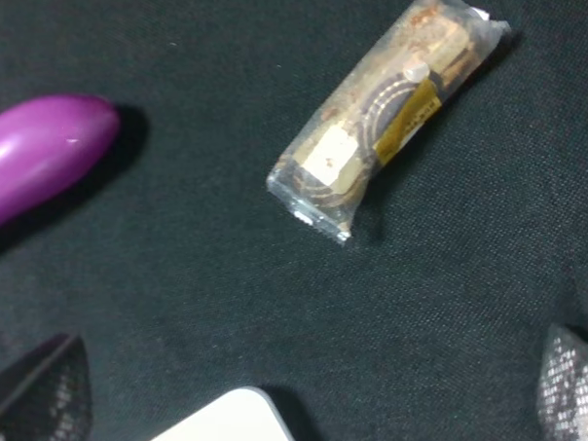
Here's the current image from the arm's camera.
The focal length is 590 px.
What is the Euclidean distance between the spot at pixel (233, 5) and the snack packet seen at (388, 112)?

11.9 cm

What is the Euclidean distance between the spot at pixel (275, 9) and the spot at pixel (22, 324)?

22.7 cm

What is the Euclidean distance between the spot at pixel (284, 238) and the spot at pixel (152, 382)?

10.6 cm

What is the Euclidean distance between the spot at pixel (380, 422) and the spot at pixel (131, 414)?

13.4 cm

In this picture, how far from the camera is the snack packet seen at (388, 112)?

27.7 cm

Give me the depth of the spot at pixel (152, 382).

32.4 cm

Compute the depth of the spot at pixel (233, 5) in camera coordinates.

33.3 cm

